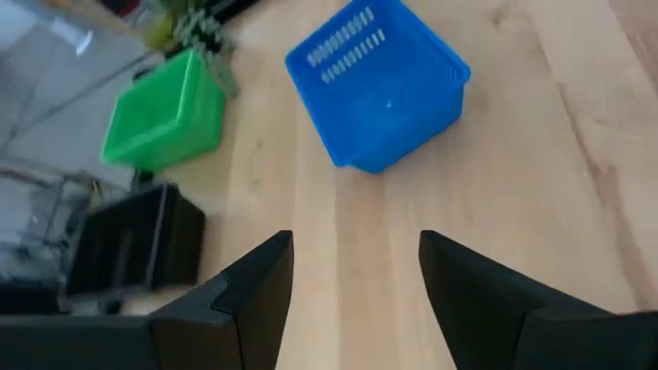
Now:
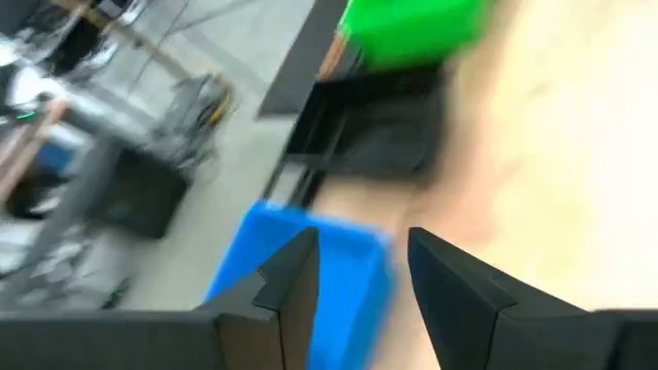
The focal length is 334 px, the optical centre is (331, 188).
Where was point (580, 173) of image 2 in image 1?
hidden
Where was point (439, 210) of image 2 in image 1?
hidden
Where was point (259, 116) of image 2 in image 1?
hidden
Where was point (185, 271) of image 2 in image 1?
out of view
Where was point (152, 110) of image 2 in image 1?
[6, 230]
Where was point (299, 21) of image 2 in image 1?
hidden
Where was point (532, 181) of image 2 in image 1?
hidden
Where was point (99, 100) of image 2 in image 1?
out of view
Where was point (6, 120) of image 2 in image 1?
out of view
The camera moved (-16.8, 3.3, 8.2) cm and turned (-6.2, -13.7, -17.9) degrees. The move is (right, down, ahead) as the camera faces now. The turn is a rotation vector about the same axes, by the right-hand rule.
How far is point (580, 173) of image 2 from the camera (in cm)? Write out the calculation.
In image 1: hidden, so can't triangulate
Estimated depth ≈ 23.8 cm
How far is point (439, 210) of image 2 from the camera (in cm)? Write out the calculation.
In image 1: hidden, so can't triangulate
Estimated depth ≈ 28.6 cm
